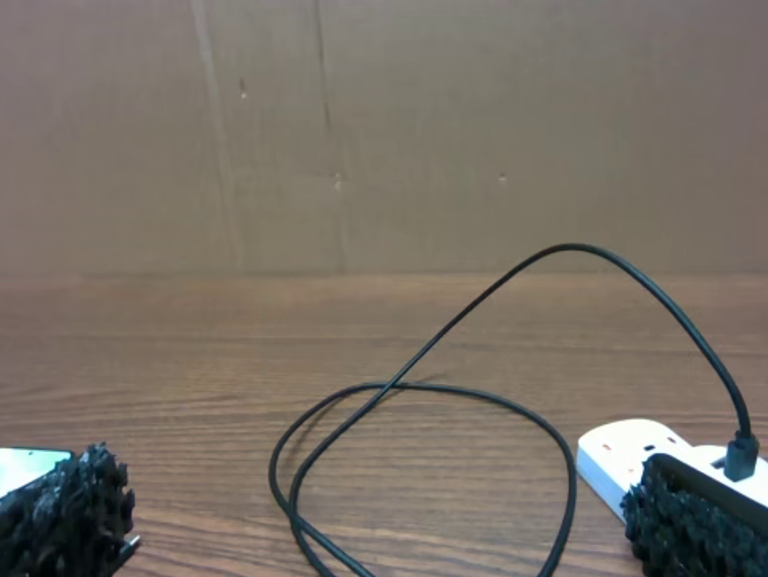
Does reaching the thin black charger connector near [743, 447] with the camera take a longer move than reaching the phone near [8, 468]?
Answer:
No
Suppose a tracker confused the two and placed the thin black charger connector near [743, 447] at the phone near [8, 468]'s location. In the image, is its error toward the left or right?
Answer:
Left
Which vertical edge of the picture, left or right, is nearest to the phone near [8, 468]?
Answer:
Left
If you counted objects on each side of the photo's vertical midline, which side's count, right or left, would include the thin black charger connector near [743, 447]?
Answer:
Right
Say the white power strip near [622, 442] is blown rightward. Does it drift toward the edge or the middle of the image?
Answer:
The edge
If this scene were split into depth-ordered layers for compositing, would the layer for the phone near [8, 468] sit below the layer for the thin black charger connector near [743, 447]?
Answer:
Yes
